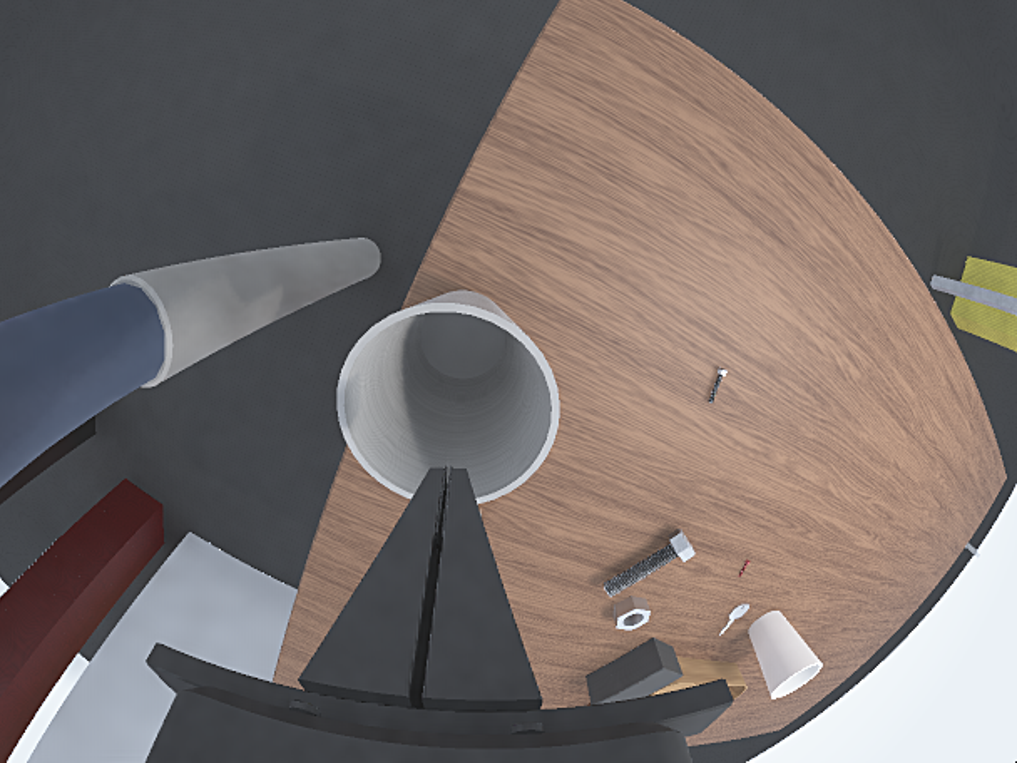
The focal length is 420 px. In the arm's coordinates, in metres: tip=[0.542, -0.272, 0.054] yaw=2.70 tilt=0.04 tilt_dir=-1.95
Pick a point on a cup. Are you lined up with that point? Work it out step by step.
Cup: pixel (449, 397)
Going straight down, the gripper lands at: (468, 350)
Offset right in the image ~ -0.010 m
Offset up in the image ~ -0.020 m
Image right, in the arm's axes = (cos(yaw), sin(yaw)) = (cos(2.70), sin(2.70)) = (-0.904, 0.427)
Image up, in the arm's axes = (-sin(yaw), cos(yaw)) = (-0.427, -0.904)
Move = offset right * image right + offset up * image up = -0.010 * (-0.904, 0.427) + (-0.020) * (-0.427, -0.904) = (0.018, 0.014) m
Goal = tip + move = (0.542, -0.272) + (0.018, 0.014) = (0.560, -0.258) m
Length of the move = sqrt(0.018**2 + 0.014**2) = 0.023 m
Lined up (within 0.02 m)? 0.023 >= 0.02, so no
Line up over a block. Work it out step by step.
Block: pixel (634, 673)
Going straight down, the gripper lands at: (468, 350)
Offset right in the image ~ 0.176 m
Offset up in the image ~ -0.347 m
Image right, in the arm's axes = (cos(yaw), sin(yaw)) = (cos(2.70), sin(2.70)) = (-0.904, 0.427)
Image up, in the arm's axes = (-sin(yaw), cos(yaw)) = (-0.427, -0.904)
Move = offset right * image right + offset up * image up = 0.176 * (-0.904, 0.427) + (-0.347) * (-0.427, -0.904) = (-0.011, 0.389) m
Goal = tip + move = (0.542, -0.272) + (-0.011, 0.389) = (0.531, 0.117) m
Length of the move = sqrt((-0.011)**2 + 0.389**2) = 0.389 m
Lined up before the move (within 0.02 m)? 0.389 >= 0.02, so no
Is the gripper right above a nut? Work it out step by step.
Nut: pixel (628, 608)
Going straight down, the gripper lands at: (468, 350)
Offset right in the image ~ 0.147 m
Offset up in the image ~ -0.243 m
Image right, in the arm's axes = (cos(yaw), sin(yaw)) = (cos(2.70), sin(2.70)) = (-0.904, 0.427)
Image up, in the arm's axes = (-sin(yaw), cos(yaw)) = (-0.427, -0.904)
Move = offset right * image right + offset up * image up = 0.147 * (-0.904, 0.427) + (-0.243) * (-0.427, -0.904) = (-0.029, 0.282) m
Goal = tip + move = (0.542, -0.272) + (-0.029, 0.282) = (0.513, 0.010) m
Length of the move = sqrt((-0.029)**2 + 0.282**2) = 0.283 m
Lined up (within 0.02 m)? 0.283 >= 0.02, so no
